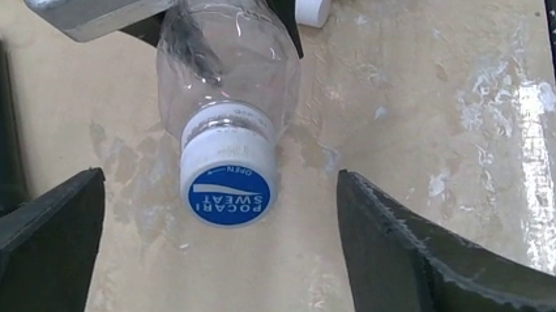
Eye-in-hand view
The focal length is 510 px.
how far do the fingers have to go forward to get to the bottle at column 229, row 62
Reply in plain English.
The forward offset of the bottle at column 229, row 62 from the gripper's fingertips along the approach axis is 49 millimeters.
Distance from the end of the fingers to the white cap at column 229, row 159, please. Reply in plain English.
The white cap at column 229, row 159 is located 8 millimeters from the end effector's fingertips.
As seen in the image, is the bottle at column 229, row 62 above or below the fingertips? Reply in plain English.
The bottle at column 229, row 62 appears above the fingertips in the image.
